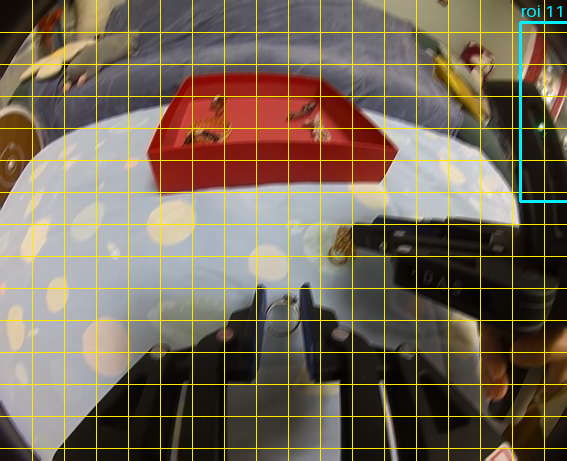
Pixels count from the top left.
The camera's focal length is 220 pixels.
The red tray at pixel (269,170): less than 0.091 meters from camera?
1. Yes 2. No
2
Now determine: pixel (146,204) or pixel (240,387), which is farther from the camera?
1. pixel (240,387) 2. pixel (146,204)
2
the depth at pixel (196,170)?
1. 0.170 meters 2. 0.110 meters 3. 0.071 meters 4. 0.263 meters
1
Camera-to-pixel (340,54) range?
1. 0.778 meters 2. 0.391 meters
1
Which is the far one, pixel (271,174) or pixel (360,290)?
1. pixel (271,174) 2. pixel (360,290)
1
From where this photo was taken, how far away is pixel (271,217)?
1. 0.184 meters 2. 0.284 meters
1
